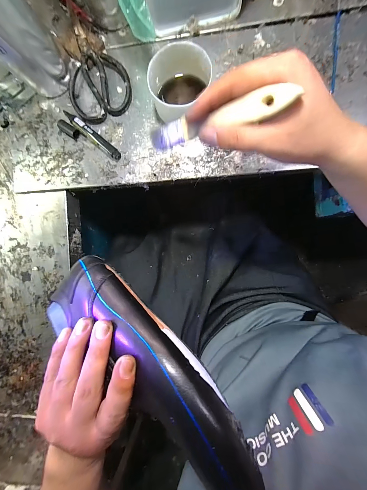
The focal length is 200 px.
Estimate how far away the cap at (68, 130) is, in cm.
35.4
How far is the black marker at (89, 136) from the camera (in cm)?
34.9
